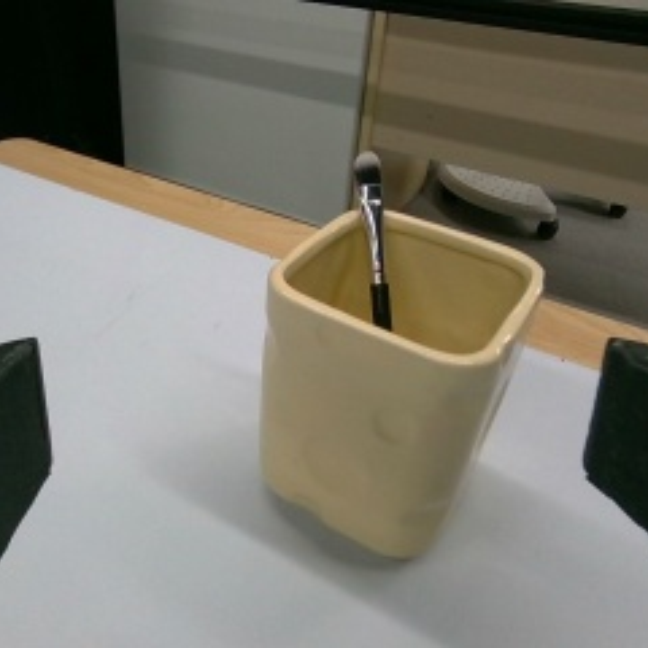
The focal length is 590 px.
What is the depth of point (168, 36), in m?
1.58
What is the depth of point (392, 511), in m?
0.21
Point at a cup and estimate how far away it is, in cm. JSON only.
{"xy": [382, 398], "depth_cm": 18.5}
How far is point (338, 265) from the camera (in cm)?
24.0
